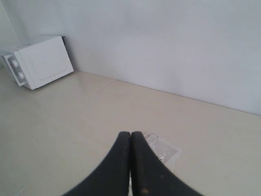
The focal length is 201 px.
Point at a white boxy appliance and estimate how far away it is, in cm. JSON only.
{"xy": [39, 61], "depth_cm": 121.9}
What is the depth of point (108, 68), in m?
1.165
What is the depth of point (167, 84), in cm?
89.5
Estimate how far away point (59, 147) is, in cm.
71.6
